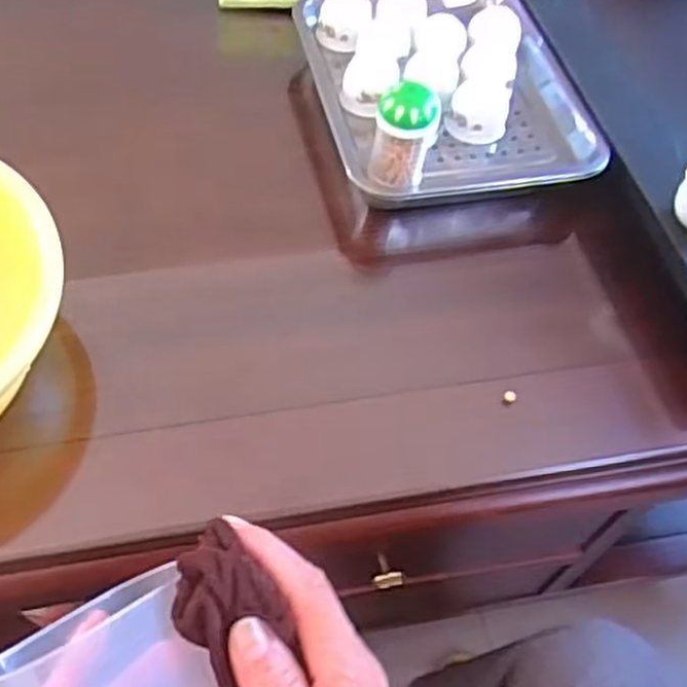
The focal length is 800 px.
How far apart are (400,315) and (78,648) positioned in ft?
1.60

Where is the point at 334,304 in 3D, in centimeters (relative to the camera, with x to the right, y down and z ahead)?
(-1.0, -3.5, 75.5)

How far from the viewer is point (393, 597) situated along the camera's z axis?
0.93 m

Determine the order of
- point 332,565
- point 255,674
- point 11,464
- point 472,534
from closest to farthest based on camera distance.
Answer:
point 255,674 → point 11,464 → point 332,565 → point 472,534

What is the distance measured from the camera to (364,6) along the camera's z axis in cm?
81.2

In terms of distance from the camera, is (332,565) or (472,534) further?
(472,534)

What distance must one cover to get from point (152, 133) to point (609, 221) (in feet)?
1.41

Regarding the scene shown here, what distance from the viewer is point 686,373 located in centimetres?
70.7

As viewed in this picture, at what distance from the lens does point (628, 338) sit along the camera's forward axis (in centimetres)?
75.4

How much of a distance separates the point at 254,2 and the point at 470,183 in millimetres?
325

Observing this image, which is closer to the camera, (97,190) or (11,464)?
(11,464)

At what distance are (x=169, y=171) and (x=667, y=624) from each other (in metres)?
0.83

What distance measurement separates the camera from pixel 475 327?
30.99 inches

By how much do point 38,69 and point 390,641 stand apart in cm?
77.7

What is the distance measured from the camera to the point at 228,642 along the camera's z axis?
0.32 m

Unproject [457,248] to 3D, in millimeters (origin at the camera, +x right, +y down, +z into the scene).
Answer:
(104, -88, 779)

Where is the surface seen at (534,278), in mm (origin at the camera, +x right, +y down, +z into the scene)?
(176, -60, 787)

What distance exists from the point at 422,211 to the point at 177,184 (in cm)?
22.8

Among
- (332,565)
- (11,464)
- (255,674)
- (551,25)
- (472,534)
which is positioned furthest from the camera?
(551,25)

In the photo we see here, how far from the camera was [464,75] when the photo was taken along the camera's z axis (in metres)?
0.78

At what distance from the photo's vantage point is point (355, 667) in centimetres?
32.0

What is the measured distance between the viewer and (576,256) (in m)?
0.78

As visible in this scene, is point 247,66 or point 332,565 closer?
point 332,565
